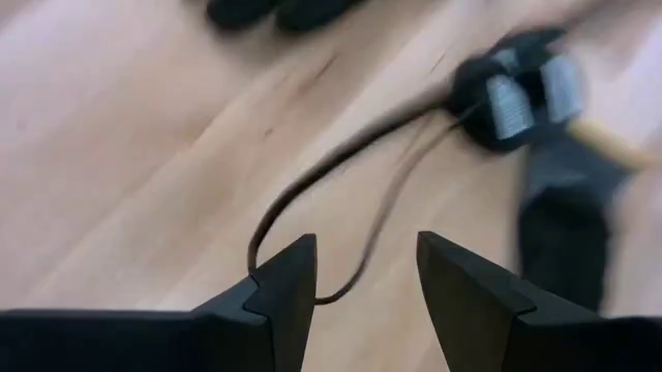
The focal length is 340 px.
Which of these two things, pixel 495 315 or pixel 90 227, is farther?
pixel 90 227

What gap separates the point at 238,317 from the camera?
57 millimetres

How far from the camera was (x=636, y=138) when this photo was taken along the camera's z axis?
0.827ft

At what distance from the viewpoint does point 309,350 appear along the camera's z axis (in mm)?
175

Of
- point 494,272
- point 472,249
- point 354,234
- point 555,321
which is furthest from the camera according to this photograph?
point 472,249

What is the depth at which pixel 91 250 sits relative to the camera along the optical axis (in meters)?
0.149

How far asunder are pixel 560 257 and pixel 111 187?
243 mm

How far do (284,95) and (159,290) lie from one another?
0.114 meters

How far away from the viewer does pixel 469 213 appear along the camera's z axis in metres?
0.206

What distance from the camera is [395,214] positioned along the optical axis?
0.192m

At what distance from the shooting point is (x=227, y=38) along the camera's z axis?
16.7 cm

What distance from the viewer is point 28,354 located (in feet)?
0.117

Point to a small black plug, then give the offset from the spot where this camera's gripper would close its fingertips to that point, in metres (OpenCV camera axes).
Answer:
(514, 91), offset (0.098, -0.077, 0.089)

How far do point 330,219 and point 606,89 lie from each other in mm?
232

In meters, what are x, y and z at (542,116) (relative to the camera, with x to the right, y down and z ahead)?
(0.127, -0.044, 0.201)

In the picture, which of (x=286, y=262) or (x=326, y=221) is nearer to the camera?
(x=286, y=262)

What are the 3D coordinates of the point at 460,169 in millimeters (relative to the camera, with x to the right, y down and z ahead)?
(78, -12, 206)

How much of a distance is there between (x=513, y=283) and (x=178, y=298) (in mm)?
146
